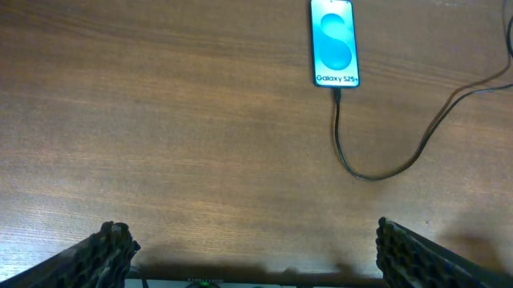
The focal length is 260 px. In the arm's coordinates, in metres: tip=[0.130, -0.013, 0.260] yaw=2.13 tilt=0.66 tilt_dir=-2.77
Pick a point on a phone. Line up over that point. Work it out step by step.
Phone: at (332, 15)
Where the gripper would land: (226, 205)
Gap right in the picture: about 0.164 m
Gap up in the picture: about 0.314 m
Picture right, in the arm's axes = (cos(yaw), sin(yaw)) = (cos(2.13), sin(2.13)) = (-0.531, 0.848)
Picture up, in the arm's axes = (-sin(yaw), cos(yaw)) = (-0.848, -0.531)
Move = gap right * picture right + gap up * picture up = 0.164 * (-0.531, 0.848) + 0.314 * (-0.848, -0.531) = (-0.353, -0.028) m
New position = tip + move = (0.130, -0.013) + (-0.353, -0.028) = (-0.223, -0.041) m
Distance to move = sqrt((-0.353)^2 + (-0.028)^2) = 0.354 m
Already lined up (within 0.02 m)? 0.354 >= 0.02, so no
